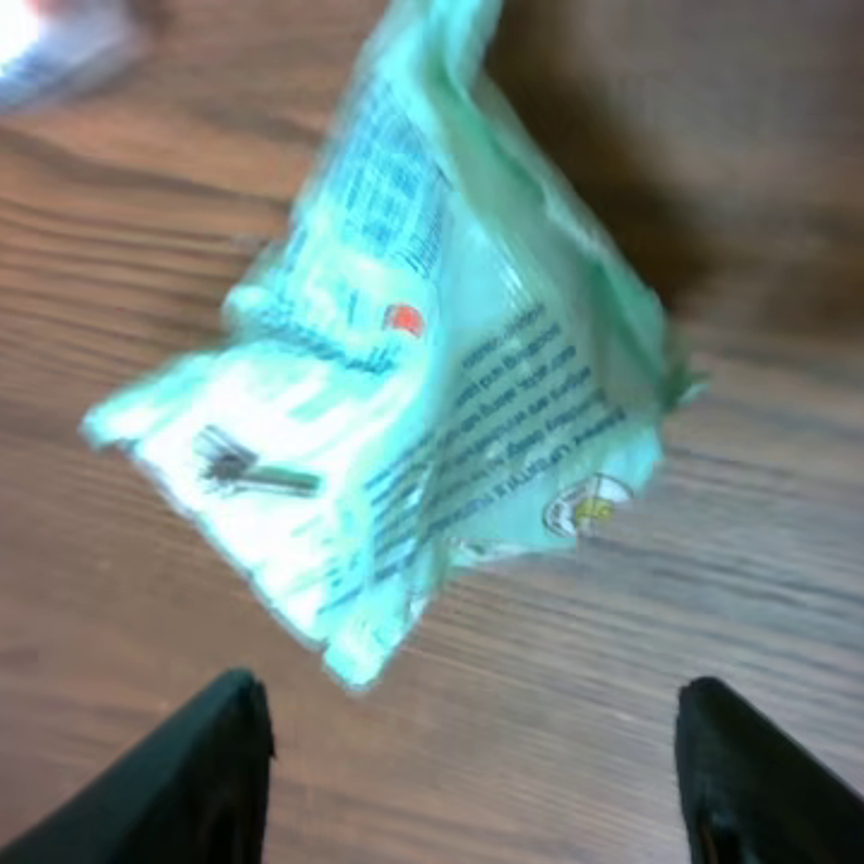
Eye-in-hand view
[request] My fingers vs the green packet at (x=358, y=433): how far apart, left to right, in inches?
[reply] left: 0.8 in
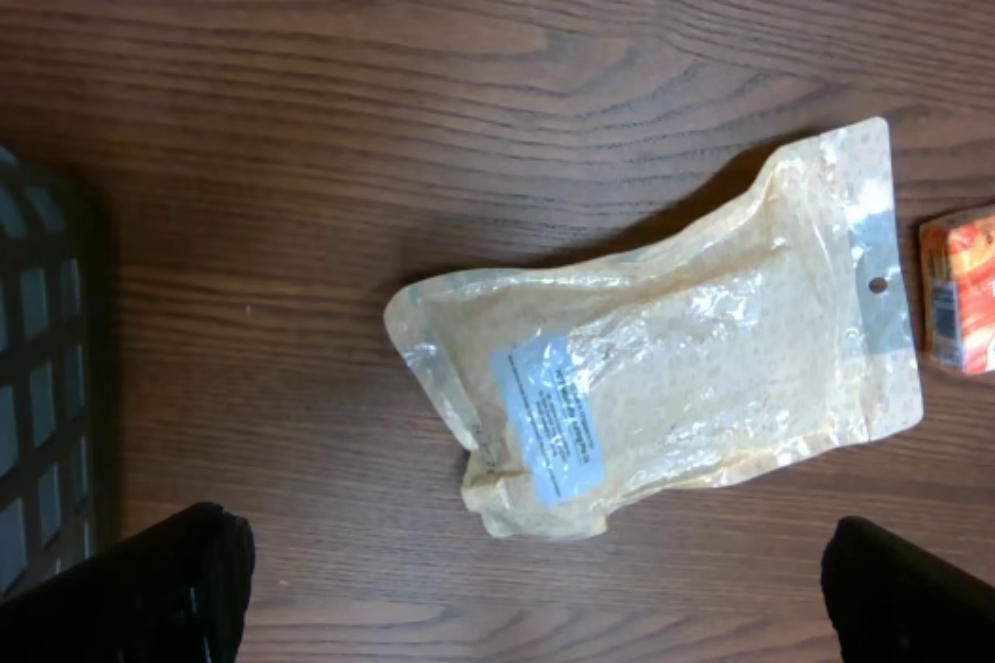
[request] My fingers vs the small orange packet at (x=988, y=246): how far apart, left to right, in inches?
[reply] right: 8.3 in
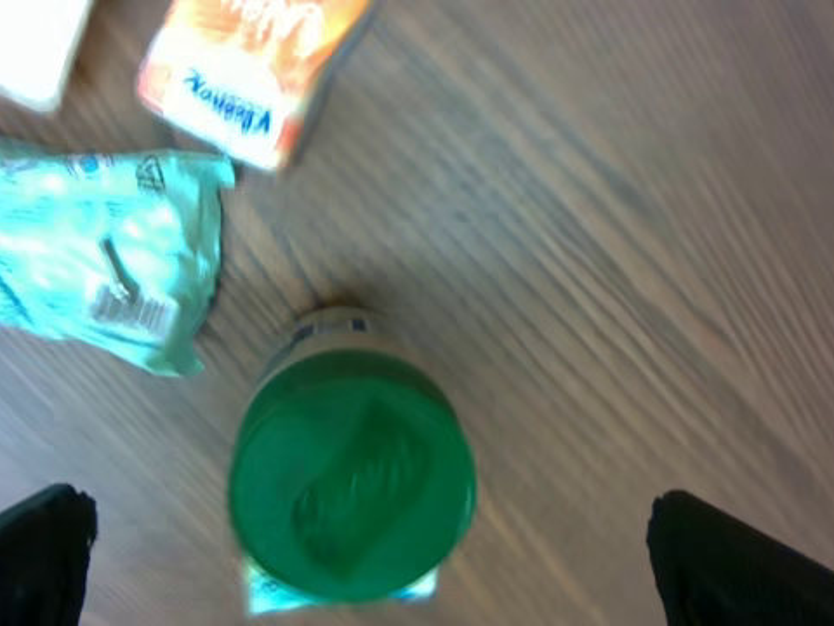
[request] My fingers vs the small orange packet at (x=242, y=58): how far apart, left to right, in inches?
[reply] left: 1.7 in
